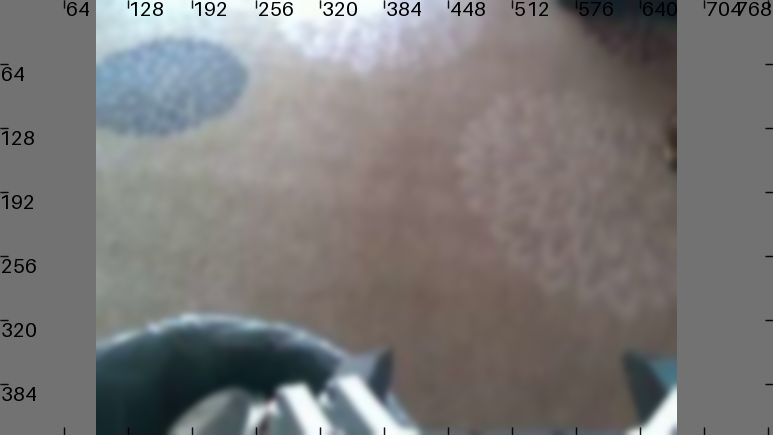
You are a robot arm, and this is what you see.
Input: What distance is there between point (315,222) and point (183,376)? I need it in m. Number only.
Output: 0.481
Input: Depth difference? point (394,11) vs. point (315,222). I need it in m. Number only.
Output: 0.431
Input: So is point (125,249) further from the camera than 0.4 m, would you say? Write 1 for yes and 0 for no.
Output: 1
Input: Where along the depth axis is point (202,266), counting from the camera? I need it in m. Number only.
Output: 0.731
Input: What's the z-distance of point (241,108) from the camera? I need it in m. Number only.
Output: 0.954
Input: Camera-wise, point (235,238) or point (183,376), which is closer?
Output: point (183,376)
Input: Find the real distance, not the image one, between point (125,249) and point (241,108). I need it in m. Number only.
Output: 0.276
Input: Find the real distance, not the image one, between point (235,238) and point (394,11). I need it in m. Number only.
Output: 0.609
